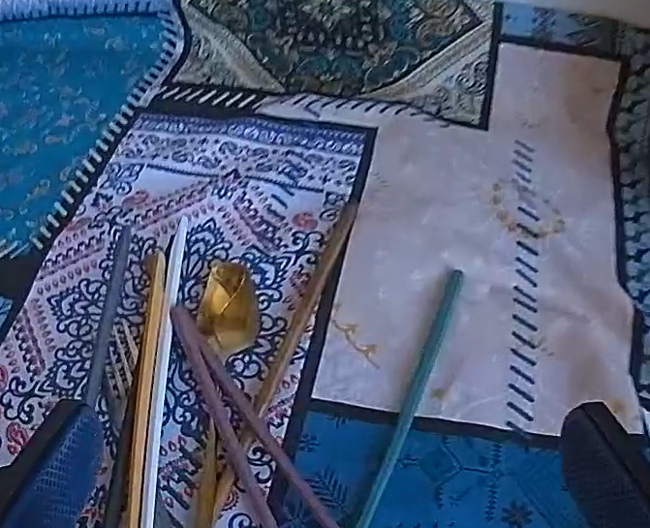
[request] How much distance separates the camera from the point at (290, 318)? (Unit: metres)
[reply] 0.306 metres.
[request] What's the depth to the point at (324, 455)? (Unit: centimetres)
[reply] Roughly 26.1 centimetres from the viewpoint.
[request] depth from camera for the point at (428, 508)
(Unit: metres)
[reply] It's 0.243 metres away.
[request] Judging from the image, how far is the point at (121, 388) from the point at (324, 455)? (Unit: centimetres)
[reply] The distance is about 10.4 centimetres.
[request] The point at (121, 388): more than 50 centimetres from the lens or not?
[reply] no
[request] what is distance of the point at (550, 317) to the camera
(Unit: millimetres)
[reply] It's 300 millimetres away.
